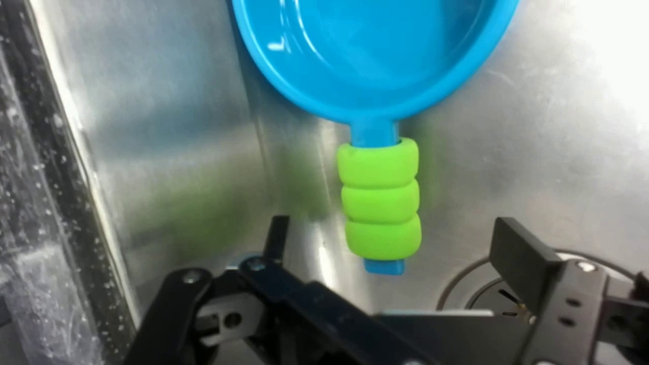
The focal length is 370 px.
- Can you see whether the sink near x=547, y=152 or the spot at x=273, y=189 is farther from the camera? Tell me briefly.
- The spot at x=273, y=189 is more distant.
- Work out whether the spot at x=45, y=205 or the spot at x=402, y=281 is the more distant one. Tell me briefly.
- Farther: the spot at x=402, y=281
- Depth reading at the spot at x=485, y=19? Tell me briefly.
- Looks like 13.4 centimetres.
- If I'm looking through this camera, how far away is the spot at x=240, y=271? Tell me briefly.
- 11.2 centimetres from the camera.
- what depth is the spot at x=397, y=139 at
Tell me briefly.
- Close to 16.6 centimetres.
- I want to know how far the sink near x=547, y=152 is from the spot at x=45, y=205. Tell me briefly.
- Approximately 20.4 centimetres.
